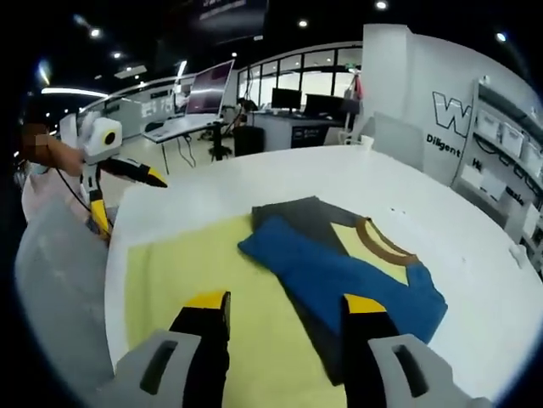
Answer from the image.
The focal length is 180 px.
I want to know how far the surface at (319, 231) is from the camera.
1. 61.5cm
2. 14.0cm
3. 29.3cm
3.
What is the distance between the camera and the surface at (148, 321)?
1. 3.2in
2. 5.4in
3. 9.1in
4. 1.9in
2.
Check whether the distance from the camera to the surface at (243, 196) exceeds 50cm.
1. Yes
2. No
2.
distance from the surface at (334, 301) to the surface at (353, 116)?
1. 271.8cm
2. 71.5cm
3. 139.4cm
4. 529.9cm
1.
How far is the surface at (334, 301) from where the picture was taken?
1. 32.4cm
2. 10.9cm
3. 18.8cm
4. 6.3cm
3.
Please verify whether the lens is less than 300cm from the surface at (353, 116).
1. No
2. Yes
2.
